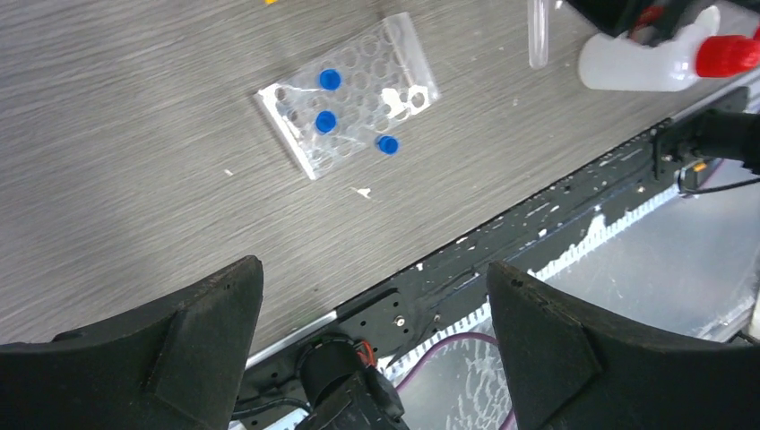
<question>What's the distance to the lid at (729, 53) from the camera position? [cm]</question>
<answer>approximately 31.7 centimetres</answer>
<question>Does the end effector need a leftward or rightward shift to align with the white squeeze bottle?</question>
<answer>right</answer>
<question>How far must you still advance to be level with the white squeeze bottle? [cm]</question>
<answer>approximately 28.2 centimetres</answer>
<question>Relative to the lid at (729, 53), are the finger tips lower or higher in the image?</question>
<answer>lower</answer>
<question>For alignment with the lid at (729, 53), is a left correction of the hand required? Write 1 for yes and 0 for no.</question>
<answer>0</answer>
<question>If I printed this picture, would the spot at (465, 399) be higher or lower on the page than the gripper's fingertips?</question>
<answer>lower</answer>
